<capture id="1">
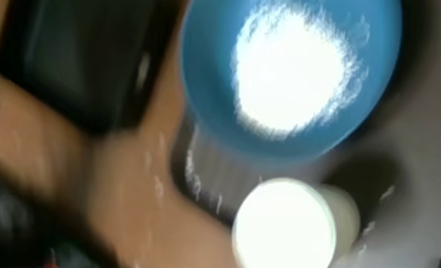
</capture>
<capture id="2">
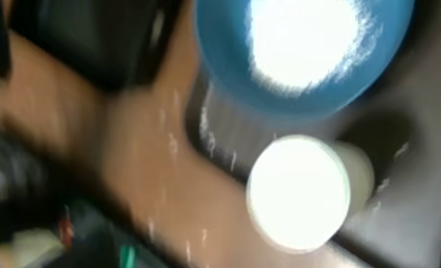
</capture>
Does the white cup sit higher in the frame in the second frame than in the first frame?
Yes

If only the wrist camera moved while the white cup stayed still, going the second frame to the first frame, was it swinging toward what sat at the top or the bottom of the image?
The top

